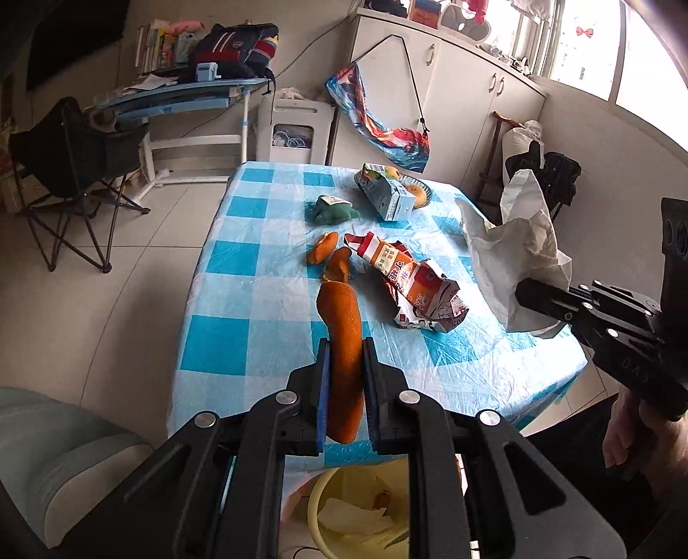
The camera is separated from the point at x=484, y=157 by 50 in.
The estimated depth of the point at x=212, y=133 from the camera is 46 in.
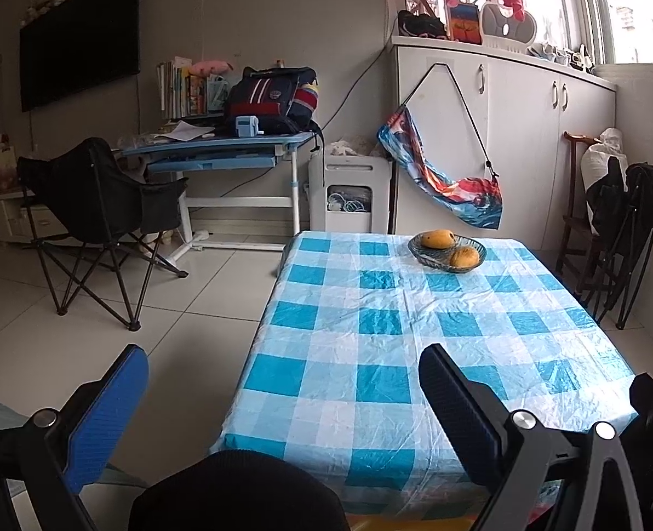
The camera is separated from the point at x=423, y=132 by 51 in.
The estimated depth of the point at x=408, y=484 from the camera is 10 in.
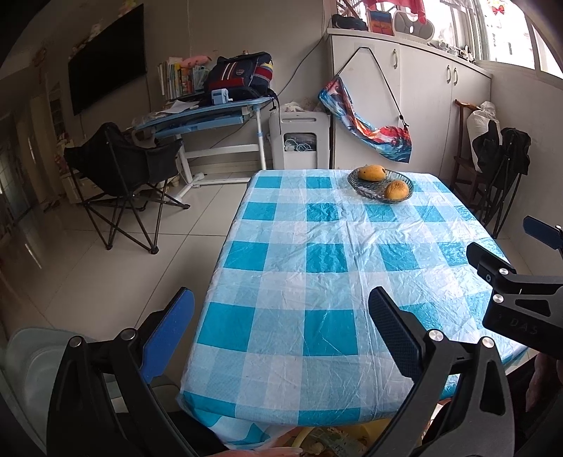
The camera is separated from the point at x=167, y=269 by 34 in.
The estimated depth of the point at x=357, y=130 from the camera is 42 in.
